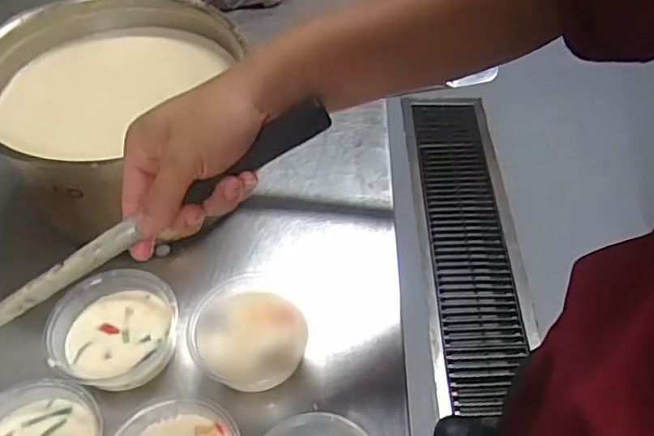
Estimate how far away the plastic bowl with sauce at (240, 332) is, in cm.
52.0
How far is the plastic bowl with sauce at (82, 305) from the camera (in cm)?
50.4
